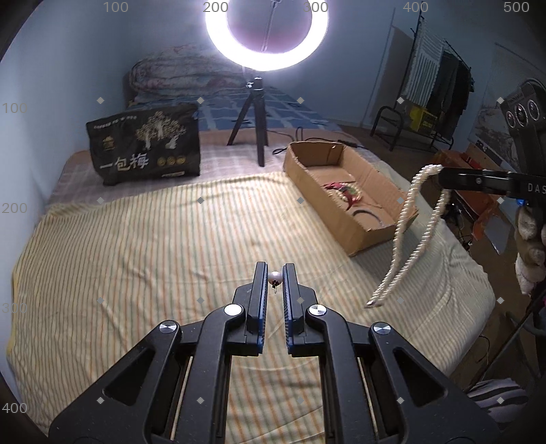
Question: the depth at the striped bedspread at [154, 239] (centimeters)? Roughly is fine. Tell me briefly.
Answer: Roughly 28 centimetres.

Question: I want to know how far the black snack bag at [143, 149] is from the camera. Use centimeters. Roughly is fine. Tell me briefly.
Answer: Around 34 centimetres.

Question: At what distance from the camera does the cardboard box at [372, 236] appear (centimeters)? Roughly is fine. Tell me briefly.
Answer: Roughly 28 centimetres from the viewpoint.

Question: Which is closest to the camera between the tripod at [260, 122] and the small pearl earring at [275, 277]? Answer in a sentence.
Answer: The small pearl earring is closer to the camera.

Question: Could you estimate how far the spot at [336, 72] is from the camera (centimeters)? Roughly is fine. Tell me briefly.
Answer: Maybe 161 centimetres.

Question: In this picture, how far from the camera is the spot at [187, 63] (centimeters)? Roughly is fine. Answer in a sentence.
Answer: It's about 82 centimetres away.

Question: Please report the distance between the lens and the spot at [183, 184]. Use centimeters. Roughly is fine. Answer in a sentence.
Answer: That's 39 centimetres.

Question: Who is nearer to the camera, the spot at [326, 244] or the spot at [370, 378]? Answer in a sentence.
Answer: The spot at [370, 378] is closer.

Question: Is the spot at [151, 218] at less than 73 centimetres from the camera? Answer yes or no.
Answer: yes

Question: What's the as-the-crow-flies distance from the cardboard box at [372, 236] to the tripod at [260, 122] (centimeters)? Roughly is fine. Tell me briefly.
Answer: Looks like 34 centimetres.

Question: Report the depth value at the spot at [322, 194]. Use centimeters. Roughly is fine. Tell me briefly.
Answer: 33 centimetres from the camera.

